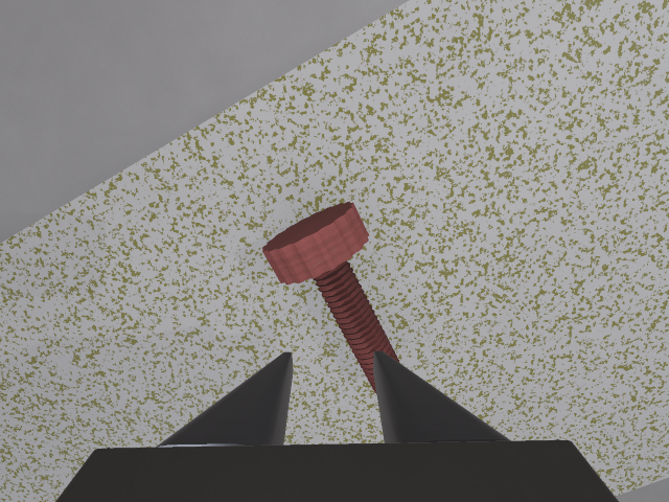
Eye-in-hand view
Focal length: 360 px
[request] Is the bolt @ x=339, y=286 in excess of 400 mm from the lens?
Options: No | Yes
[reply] No
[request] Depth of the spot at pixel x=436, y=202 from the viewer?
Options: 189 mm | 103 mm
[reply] 189 mm
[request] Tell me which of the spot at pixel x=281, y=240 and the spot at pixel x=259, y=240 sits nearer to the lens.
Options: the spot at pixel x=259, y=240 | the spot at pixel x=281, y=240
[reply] the spot at pixel x=281, y=240
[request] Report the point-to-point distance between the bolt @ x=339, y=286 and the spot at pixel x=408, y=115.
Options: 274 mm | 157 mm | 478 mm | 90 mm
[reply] 90 mm
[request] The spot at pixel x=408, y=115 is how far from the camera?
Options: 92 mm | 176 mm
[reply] 176 mm
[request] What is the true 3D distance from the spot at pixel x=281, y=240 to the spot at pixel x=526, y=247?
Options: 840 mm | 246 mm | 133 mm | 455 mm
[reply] 133 mm
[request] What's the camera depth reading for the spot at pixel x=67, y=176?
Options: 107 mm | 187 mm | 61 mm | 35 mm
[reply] 187 mm
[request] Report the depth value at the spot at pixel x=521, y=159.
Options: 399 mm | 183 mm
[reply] 183 mm
